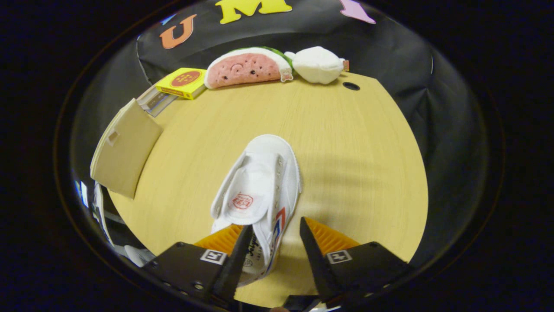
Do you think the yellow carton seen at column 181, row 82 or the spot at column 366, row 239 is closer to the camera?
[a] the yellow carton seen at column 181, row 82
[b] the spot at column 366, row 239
b
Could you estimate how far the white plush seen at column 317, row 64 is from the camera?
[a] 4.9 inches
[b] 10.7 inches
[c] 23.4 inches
b
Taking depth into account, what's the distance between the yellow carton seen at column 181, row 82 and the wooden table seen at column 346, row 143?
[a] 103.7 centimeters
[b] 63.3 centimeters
b
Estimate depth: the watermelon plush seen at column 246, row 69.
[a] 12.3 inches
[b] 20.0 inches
a
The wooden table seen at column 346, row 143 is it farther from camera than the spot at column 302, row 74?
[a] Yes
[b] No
b
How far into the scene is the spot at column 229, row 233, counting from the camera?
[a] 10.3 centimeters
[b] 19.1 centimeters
a
